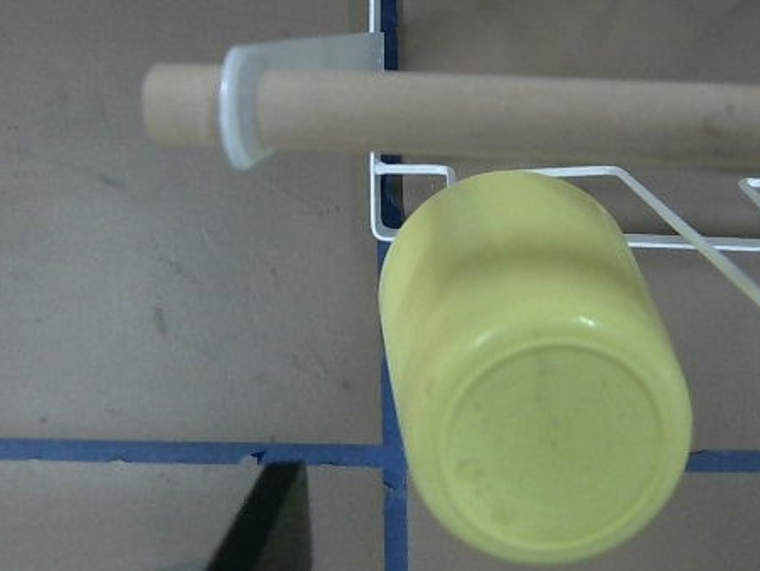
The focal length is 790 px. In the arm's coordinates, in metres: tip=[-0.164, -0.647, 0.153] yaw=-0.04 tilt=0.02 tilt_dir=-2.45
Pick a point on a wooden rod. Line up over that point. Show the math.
Wooden rod: pixel (616, 119)
Going straight down, the gripper lands at: (542, 473)
Offset right in the picture: about 0.010 m
Offset up in the picture: about 0.073 m
Picture right, in the arm's axes = (cos(yaw), sin(yaw)) = (cos(-0.04), sin(-0.04)) = (0.999, -0.040)
Picture up, in the arm's axes = (-sin(yaw), cos(yaw)) = (0.040, 0.999)
Move = offset right * picture right + offset up * picture up = 0.010 * (0.999, -0.040) + 0.073 * (0.040, 0.999) = (0.013, 0.073) m
New position = tip + move = (-0.164, -0.647) + (0.013, 0.073) = (-0.151, -0.574) m
Length of the move = sqrt(0.013^2 + 0.073^2) = 0.074 m
Already lined up (within 0.02 m)? 0.074 >= 0.02, so no
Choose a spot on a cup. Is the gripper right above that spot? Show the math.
Cup: pixel (532, 370)
Going straight down, the gripper lands at: (542, 473)
Offset right in the picture: about -0.002 m
Offset up in the picture: about 0.026 m
Picture right, in the arm's axes = (cos(yaw), sin(yaw)) = (cos(-0.04), sin(-0.04)) = (0.999, -0.040)
Picture up, in the arm's axes = (-sin(yaw), cos(yaw)) = (0.040, 0.999)
Move = offset right * picture right + offset up * picture up = -0.002 * (0.999, -0.040) + 0.026 * (0.040, 0.999) = (-0.001, 0.026) m
New position = tip + move = (-0.164, -0.647) + (-0.001, 0.026) = (-0.165, -0.621) m
Length of the move = sqrt((-0.001)^2 + 0.026^2) = 0.026 m
Lined up (within 0.02 m)? 0.026 >= 0.02, so no
